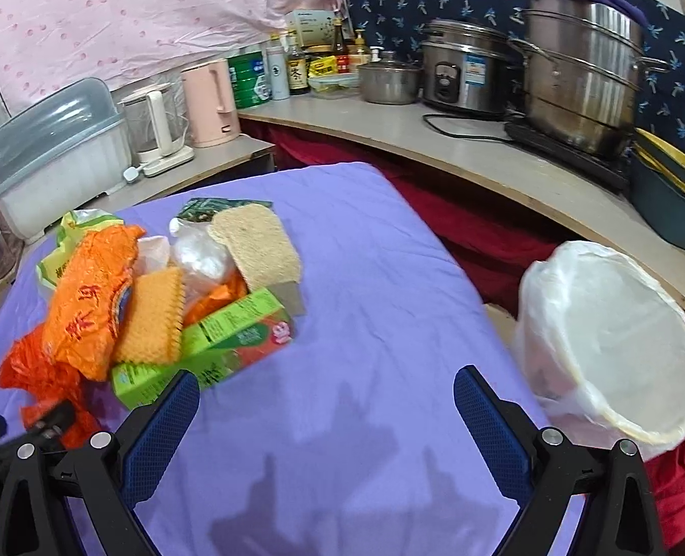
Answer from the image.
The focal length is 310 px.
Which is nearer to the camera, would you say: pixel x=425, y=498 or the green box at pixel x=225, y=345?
pixel x=425, y=498

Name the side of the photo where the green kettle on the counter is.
The kettle is pink rather than green, and it is on the left side of the photo.

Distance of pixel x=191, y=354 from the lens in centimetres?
20

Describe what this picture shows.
A gripper reaches over a purple-covered table with a pile of bags, sponges and a green box on its left, with a lined bin to the right and kitchen counters holding pots and bottles behind.

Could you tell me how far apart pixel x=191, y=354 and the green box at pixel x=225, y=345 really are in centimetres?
3

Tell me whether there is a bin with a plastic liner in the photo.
Yes, there is.

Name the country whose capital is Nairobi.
Nairobi is the capital of Kenya.

